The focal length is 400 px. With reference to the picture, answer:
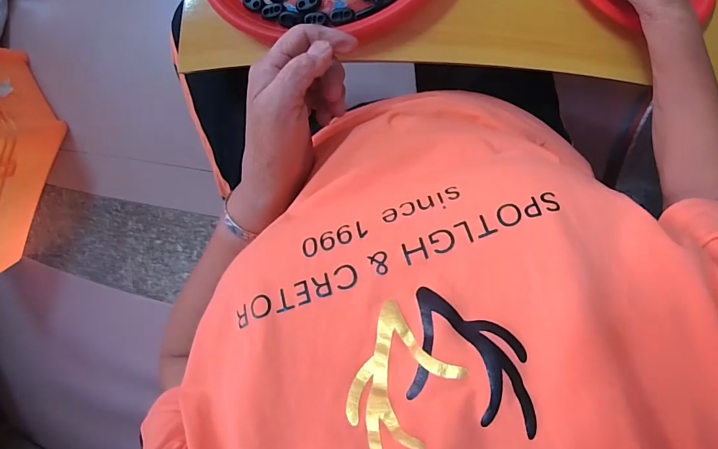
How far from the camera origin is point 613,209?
0.17 m

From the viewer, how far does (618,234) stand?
162 mm

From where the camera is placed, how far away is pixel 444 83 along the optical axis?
17.66 inches

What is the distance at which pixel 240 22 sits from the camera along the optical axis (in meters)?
0.31

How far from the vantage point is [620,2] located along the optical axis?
0.28m

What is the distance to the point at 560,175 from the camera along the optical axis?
197mm

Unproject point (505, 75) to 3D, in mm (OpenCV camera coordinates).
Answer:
(152, -163, 393)

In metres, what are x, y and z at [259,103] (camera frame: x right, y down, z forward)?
(-0.066, -0.074, 0.245)

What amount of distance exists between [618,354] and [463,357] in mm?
63

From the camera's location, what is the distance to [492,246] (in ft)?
0.58

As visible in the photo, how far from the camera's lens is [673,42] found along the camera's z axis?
0.23 m

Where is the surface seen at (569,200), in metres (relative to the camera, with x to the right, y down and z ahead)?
(0.104, -0.011, 0.181)

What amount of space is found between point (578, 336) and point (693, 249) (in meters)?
0.08

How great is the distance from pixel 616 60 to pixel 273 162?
0.33 meters

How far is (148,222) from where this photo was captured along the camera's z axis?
97.9cm
